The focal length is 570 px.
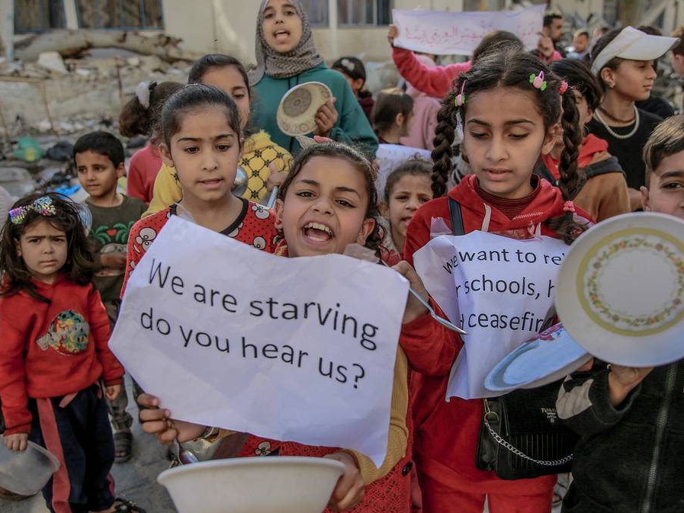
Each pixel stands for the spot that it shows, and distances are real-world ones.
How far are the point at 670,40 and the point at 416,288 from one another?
87.4 inches

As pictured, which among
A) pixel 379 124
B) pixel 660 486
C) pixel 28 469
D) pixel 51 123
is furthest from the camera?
pixel 51 123

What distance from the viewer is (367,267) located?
125 centimetres

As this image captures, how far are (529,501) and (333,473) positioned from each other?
32.4 inches

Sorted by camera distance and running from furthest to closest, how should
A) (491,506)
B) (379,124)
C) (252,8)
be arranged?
(252,8) → (379,124) → (491,506)

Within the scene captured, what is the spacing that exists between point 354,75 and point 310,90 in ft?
9.08

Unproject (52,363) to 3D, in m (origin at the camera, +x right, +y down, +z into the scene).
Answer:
(-1.15, 0.43, 2.29)

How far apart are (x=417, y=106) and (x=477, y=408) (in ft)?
10.1

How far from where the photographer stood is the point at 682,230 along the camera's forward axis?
1.02 m

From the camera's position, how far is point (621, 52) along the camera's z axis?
8.90 ft

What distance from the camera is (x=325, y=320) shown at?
4.22 ft

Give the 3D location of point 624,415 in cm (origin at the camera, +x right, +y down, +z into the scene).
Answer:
(67, 38, 132)

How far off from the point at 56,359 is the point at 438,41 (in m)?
3.75

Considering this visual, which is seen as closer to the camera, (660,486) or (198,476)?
(198,476)

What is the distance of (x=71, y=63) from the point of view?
38.3 feet

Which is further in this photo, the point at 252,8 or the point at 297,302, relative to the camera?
the point at 252,8

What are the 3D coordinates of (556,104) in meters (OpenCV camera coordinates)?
(0.64, -0.45, 1.68)

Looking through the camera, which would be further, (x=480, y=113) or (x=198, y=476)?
(x=480, y=113)

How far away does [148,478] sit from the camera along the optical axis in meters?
2.89

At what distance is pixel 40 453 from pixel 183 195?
1.13m

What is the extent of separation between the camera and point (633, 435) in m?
1.39

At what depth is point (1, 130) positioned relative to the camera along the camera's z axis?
9799mm

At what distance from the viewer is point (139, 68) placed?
12057 millimetres
